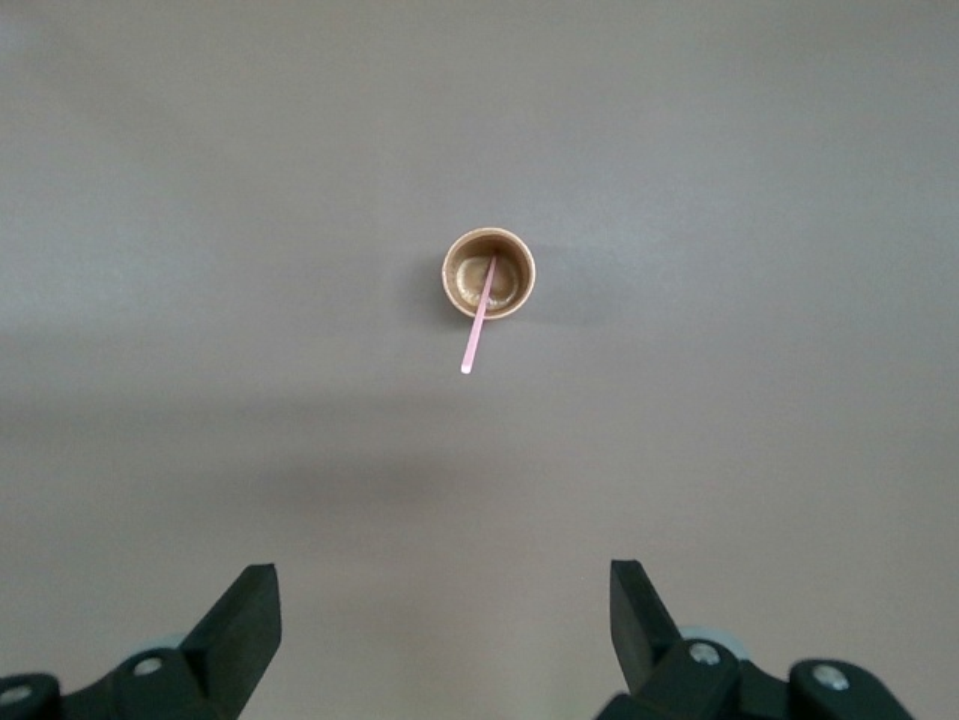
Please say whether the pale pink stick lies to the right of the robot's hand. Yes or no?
yes
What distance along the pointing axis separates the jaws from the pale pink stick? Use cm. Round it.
around 43cm
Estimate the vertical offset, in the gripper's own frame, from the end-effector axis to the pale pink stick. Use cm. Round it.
up: 7cm
